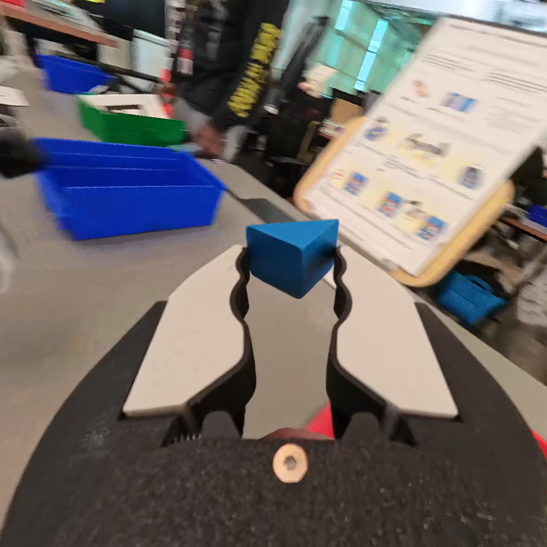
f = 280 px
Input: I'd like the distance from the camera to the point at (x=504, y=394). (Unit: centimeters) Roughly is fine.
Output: 6
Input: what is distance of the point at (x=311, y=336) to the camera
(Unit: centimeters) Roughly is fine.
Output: 47
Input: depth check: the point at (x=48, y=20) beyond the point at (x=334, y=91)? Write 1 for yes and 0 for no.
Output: 0
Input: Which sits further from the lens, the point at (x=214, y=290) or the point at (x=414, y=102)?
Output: point at (x=414, y=102)
